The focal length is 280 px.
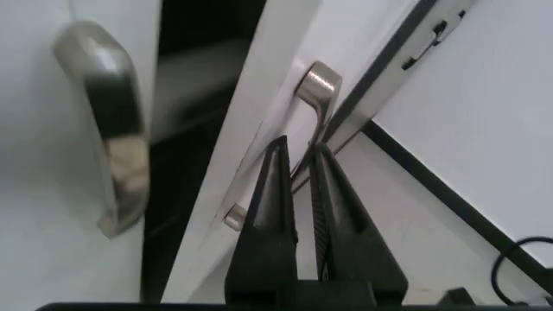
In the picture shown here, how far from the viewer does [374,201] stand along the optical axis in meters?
0.939
